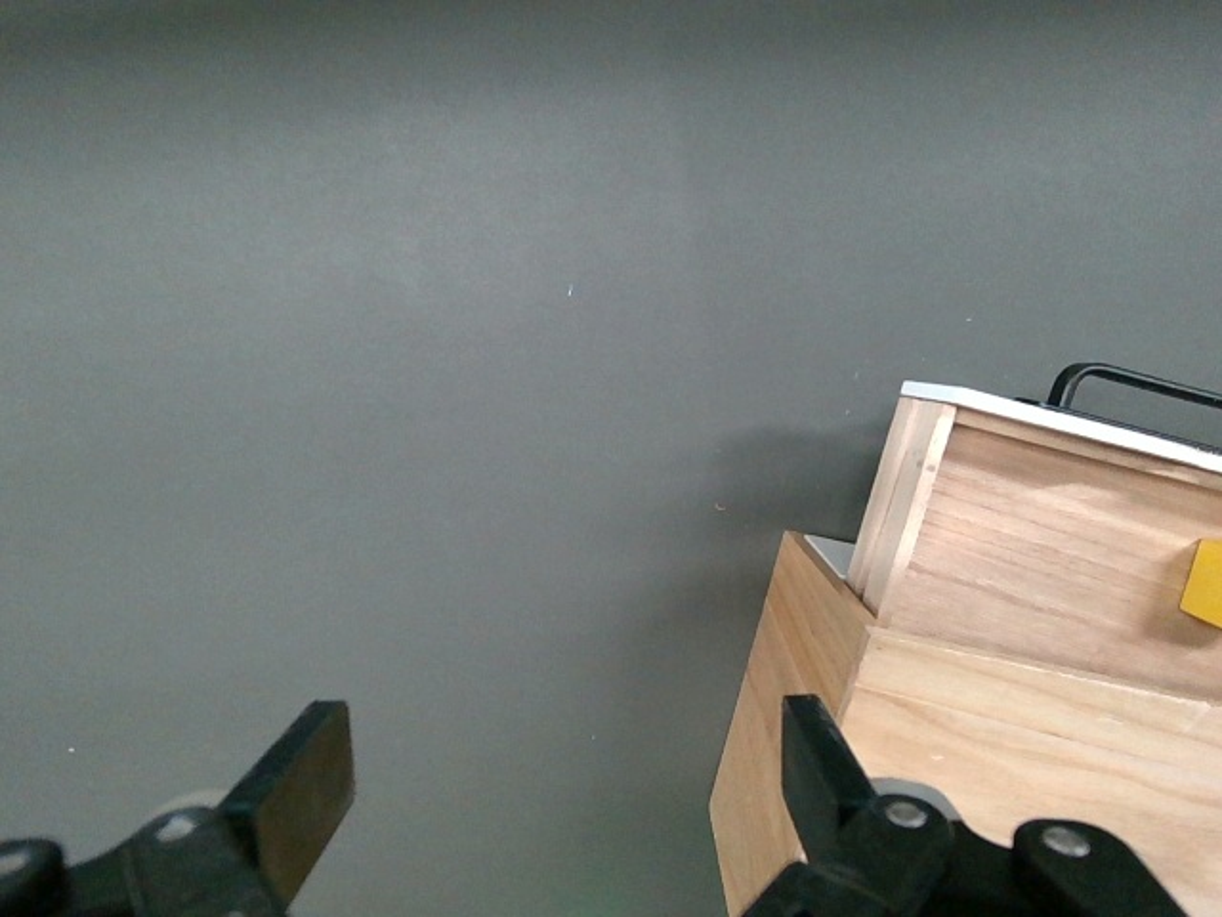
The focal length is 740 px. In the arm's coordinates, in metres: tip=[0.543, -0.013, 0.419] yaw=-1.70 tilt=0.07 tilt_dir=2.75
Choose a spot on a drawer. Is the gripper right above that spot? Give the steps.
Drawer: at (1041, 554)
Spot straight below the gripper: (614, 461)
Offset right in the picture ≈ 0.275 m
Offset up in the picture ≈ -0.046 m
Picture right, in the arm's axes = (cos(yaw), sin(yaw)) = (cos(-1.70), sin(-1.70)) = (-0.129, -0.992)
Picture up, in the arm's axes = (-sin(yaw), cos(yaw)) = (0.992, -0.129)
Move = offset right * picture right + offset up * picture up = 0.275 * (-0.129, -0.992) + (-0.046) * (0.992, -0.129) = (-0.081, -0.267) m
New position = tip + move = (0.543, -0.013) + (-0.081, -0.267) = (0.462, -0.280) m
Length of the move = sqrt((-0.081)^2 + (-0.267)^2) = 0.279 m
Lined up (within 0.02 m)? 0.279 >= 0.02, so no
